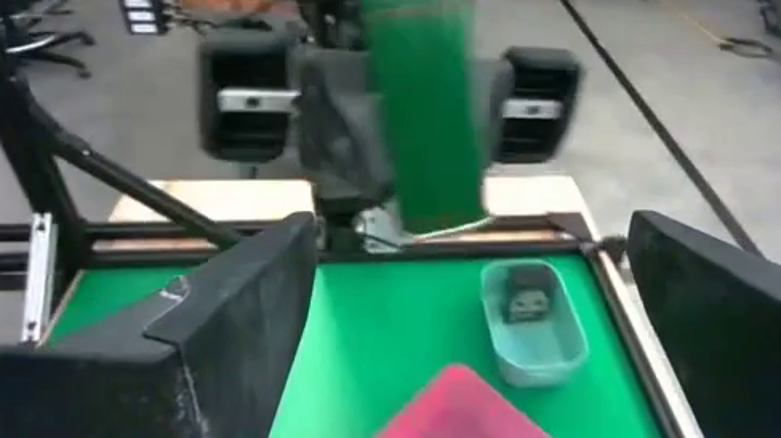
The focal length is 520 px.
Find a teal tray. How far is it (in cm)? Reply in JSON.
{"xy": [535, 330], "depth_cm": 68.2}
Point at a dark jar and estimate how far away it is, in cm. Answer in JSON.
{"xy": [527, 296], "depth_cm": 66.1}
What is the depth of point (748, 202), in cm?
230.6
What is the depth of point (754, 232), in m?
2.137
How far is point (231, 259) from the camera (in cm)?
7.9
